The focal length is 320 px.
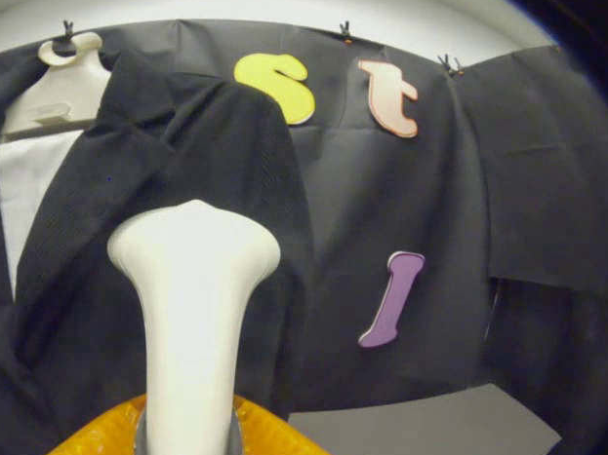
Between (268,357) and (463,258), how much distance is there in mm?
812

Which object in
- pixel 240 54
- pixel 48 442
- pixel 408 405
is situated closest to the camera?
pixel 48 442

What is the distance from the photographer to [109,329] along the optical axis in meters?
0.177

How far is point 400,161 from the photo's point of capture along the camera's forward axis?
0.790 metres

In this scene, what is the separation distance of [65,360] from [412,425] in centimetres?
51.0

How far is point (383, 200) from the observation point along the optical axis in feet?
2.535

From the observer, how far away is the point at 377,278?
768 mm

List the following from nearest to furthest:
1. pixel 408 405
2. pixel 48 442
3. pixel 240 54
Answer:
pixel 48 442
pixel 408 405
pixel 240 54

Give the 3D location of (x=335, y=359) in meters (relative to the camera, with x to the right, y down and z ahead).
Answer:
(0.098, 0.364, 0.741)

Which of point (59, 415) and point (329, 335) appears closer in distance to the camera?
point (59, 415)

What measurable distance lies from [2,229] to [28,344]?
10.4 cm

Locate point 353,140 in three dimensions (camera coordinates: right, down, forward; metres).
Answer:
(0.133, -0.239, 0.751)

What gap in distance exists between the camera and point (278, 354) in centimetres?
22.0

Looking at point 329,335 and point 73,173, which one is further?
point 329,335

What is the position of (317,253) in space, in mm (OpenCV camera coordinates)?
(31, 64, 703)

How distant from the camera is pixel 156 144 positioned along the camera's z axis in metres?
0.204

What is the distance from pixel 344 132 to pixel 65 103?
0.634 m

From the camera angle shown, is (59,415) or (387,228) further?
(387,228)

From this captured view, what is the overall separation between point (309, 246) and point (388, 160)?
613 mm

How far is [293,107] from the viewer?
0.715m

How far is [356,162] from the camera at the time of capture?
0.750 m

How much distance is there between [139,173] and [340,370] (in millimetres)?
754

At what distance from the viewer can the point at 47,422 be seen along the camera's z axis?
138 mm
